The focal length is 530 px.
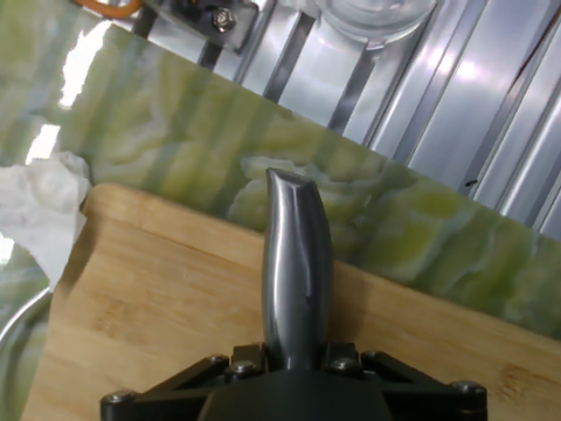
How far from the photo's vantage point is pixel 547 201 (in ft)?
0.932

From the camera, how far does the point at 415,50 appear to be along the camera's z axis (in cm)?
28.5

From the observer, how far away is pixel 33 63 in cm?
30.0

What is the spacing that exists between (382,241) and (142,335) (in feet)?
0.457

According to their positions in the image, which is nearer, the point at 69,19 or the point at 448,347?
the point at 448,347

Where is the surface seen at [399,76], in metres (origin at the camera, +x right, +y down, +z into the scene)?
(0.065, -0.073, 0.287)

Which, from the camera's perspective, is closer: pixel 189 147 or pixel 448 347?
pixel 448 347

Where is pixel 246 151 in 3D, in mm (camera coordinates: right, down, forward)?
(-19, -33, 294)

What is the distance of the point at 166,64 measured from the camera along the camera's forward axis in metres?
0.294

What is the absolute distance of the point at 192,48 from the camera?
11.58 inches

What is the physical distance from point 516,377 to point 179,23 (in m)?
0.255

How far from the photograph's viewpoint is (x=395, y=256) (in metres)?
0.290

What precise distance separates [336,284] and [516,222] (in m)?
0.104

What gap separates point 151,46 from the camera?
11.57 inches

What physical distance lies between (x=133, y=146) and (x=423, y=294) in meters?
0.178

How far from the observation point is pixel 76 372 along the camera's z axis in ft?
0.954

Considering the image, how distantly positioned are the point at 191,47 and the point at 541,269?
22.8 centimetres

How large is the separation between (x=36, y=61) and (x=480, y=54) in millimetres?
244

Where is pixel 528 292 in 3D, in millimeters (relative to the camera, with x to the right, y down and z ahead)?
(136, 45, 285)

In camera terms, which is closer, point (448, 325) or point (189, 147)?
point (448, 325)

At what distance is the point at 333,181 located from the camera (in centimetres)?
29.1
